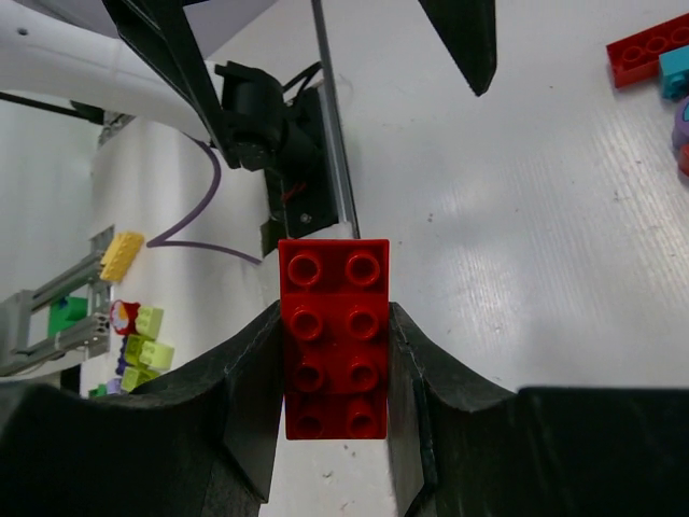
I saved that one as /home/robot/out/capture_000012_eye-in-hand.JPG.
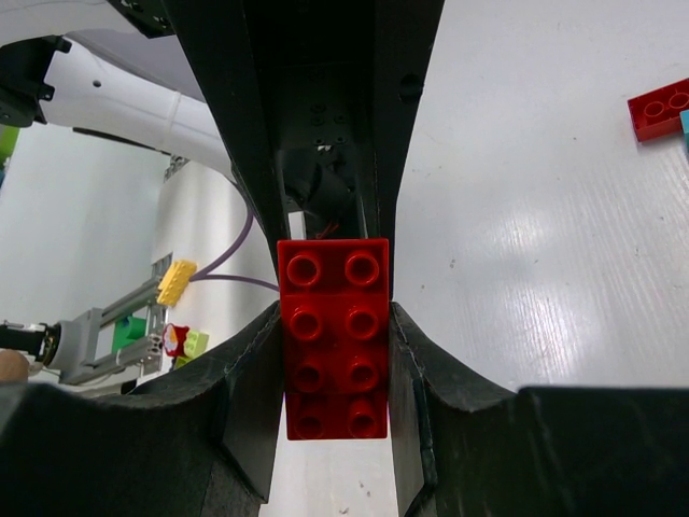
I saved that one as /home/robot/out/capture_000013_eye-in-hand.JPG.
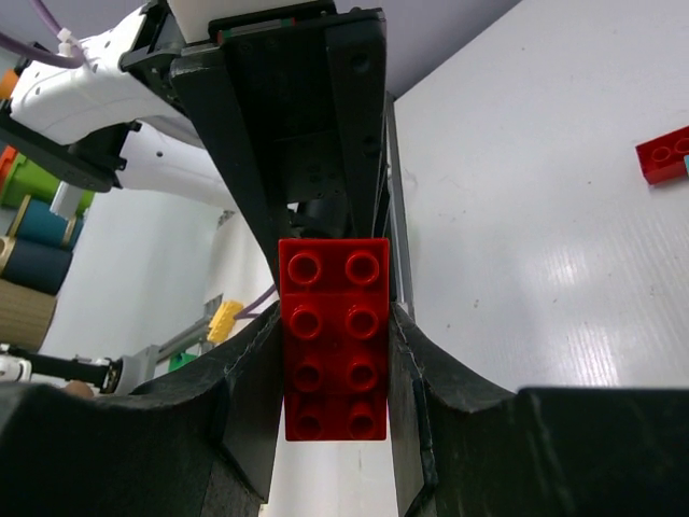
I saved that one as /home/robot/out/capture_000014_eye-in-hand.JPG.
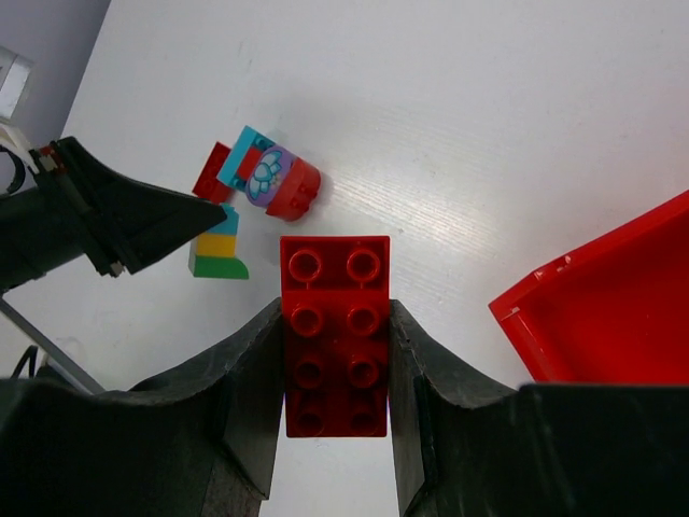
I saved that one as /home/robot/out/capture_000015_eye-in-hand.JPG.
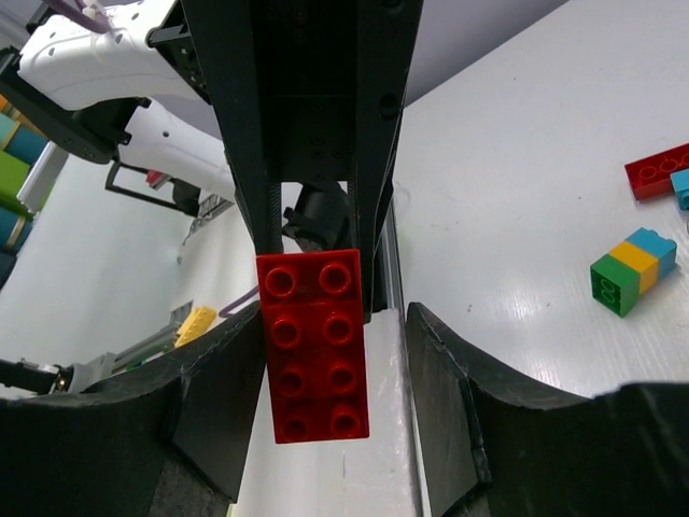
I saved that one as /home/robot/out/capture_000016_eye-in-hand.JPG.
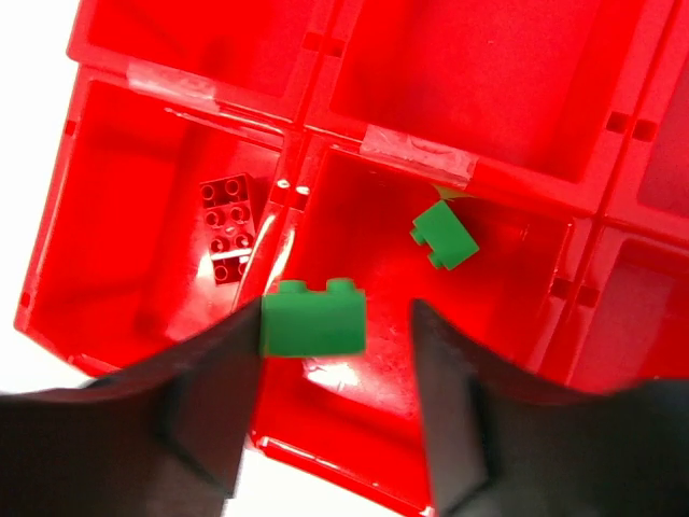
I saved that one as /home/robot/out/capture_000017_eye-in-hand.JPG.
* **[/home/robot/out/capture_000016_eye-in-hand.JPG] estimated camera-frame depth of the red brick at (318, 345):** 129 mm
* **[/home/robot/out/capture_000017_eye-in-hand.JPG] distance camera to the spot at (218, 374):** 97 mm
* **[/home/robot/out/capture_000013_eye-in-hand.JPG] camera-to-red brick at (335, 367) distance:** 125 mm
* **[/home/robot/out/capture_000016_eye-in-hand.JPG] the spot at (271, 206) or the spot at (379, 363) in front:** the spot at (271, 206)
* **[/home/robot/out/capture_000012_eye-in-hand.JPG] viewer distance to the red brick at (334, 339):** 124 mm
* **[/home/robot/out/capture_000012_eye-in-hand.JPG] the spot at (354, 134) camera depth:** 507 mm
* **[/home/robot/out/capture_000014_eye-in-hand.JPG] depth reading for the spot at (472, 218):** 494 mm
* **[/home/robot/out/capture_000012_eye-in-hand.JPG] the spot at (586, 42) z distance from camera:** 375 mm
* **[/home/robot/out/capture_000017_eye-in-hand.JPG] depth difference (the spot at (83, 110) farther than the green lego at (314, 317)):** 71 mm
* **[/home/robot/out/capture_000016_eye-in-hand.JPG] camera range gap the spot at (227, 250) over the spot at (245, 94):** 764 mm
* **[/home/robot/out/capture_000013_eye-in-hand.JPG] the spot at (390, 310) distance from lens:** 130 mm
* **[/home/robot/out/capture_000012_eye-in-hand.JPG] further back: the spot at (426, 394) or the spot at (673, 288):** the spot at (673, 288)
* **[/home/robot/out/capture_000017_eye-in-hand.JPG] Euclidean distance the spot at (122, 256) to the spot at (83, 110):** 88 mm
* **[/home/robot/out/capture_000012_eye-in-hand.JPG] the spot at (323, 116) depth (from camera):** 534 mm
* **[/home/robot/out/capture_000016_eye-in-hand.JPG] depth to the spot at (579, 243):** 414 mm
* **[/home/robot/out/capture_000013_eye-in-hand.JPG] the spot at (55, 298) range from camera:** 1989 mm
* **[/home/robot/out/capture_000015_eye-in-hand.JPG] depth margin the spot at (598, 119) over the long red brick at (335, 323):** 199 mm
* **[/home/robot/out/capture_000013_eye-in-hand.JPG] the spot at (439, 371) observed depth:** 85 mm
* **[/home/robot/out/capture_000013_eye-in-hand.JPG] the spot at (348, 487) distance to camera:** 435 mm
